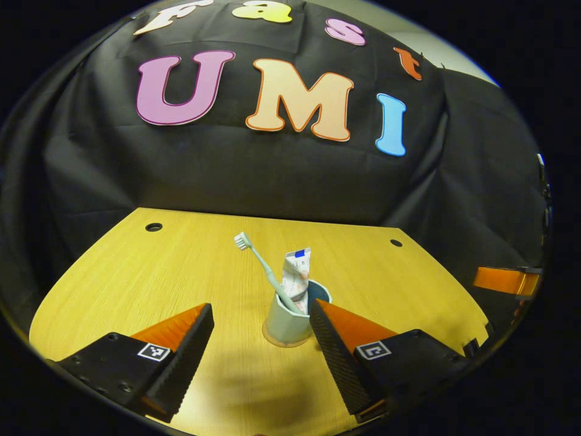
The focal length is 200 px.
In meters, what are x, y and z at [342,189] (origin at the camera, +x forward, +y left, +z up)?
(0.680, -0.192, 0.118)

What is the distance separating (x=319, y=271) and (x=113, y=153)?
0.737m

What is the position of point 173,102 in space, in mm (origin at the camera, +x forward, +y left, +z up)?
(388, 319, 390)

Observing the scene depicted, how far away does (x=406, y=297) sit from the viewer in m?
0.368

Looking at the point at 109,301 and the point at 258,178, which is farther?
the point at 258,178

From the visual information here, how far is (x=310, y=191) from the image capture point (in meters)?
0.657

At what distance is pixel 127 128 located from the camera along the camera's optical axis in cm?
37.6

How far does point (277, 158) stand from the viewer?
0.574 m

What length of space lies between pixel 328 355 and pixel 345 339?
20mm

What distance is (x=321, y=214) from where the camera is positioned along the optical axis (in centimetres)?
71.7

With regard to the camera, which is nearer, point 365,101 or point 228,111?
point 228,111

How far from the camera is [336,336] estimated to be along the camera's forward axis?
9.2 centimetres

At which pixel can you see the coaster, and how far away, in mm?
(287, 341), 232 mm

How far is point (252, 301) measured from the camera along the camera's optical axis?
12.27 inches

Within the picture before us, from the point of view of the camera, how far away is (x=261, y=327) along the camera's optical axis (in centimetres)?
25.7

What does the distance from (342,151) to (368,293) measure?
497 mm

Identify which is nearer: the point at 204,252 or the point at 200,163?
the point at 204,252

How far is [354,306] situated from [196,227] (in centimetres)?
47.7
